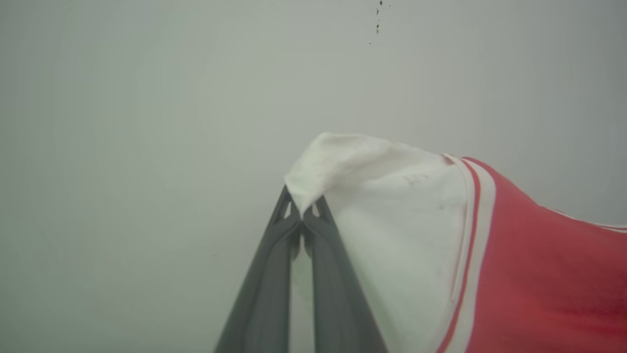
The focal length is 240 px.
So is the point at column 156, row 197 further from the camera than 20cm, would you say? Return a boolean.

True

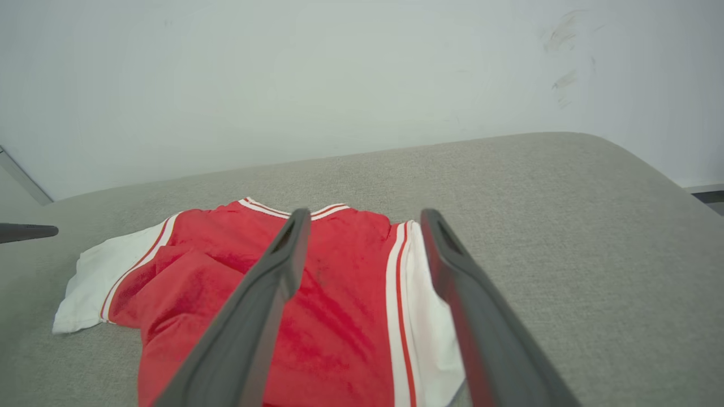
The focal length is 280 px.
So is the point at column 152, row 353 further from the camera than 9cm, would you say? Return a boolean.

True

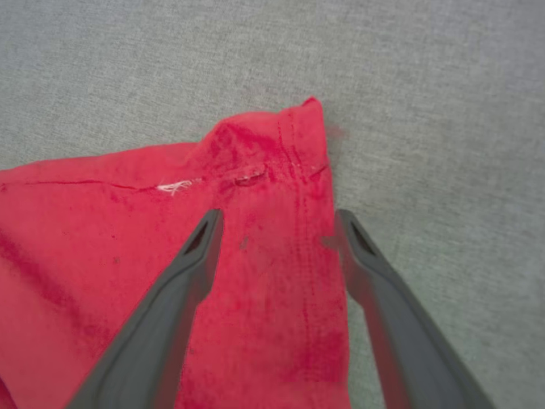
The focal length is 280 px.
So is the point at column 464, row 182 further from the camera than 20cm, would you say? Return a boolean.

False

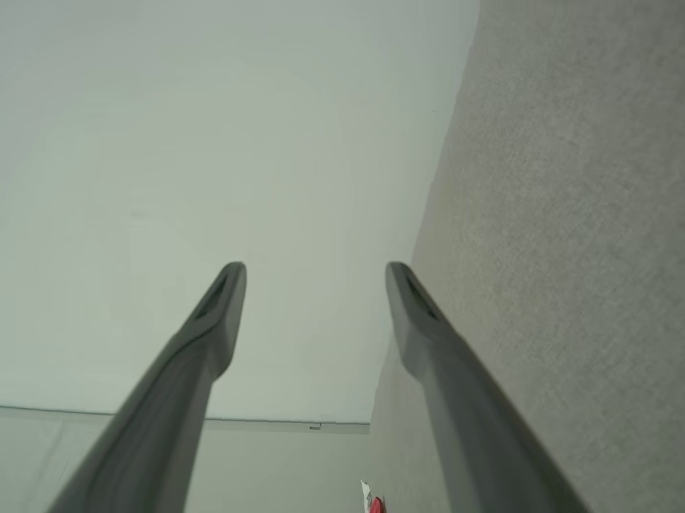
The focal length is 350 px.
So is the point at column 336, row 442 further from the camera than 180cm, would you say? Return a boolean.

False

